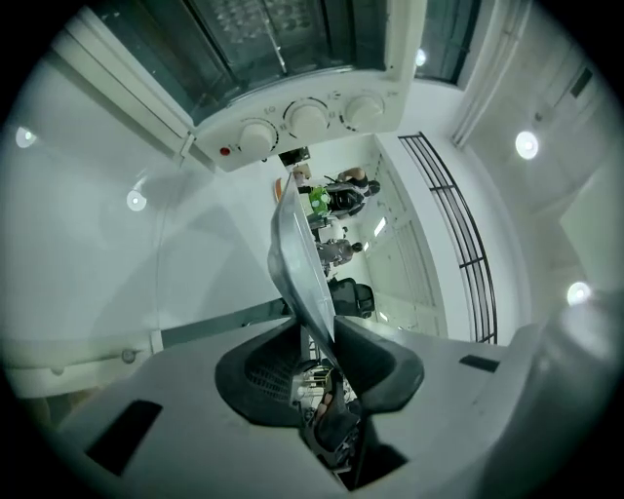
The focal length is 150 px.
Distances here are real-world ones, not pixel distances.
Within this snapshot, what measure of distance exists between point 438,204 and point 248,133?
327.8 cm

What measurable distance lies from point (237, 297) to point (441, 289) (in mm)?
2669

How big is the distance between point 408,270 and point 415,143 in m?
3.030

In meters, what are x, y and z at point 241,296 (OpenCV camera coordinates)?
(-0.107, 0.071, 0.197)

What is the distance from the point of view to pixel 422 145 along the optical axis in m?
2.518

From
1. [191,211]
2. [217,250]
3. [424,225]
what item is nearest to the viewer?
[191,211]

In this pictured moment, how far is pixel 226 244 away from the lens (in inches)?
7.52

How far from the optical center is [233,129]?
12.0cm

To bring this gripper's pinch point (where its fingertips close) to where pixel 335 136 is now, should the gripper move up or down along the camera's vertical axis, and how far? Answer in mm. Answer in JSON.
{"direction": "up", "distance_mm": 191}

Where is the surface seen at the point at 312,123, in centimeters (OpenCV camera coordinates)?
(-0.2, -13.3, 12.8)

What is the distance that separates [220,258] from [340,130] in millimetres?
219

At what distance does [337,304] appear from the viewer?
1438 millimetres

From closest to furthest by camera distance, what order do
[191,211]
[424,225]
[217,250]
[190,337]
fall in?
[190,337], [191,211], [217,250], [424,225]

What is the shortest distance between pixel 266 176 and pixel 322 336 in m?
0.432

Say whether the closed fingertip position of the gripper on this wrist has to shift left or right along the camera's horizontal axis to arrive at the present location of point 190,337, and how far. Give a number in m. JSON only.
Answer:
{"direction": "left", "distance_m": 0.125}

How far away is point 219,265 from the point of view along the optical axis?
170 mm

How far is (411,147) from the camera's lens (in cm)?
255.5

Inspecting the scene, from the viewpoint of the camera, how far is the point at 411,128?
2452mm

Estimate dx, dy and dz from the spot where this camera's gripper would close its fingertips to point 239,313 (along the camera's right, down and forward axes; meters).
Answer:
(-0.112, 0.037, 0.072)

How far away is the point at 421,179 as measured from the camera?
2.222 meters

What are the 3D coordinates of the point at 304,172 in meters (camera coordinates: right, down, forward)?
(-0.232, -1.853, 3.310)

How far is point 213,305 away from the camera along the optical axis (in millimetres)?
143

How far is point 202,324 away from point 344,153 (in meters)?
3.947

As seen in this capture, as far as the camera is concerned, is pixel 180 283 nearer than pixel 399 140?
Yes

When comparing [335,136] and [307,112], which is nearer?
[307,112]

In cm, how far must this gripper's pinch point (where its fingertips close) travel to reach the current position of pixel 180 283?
13.7

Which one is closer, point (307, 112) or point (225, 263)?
point (307, 112)
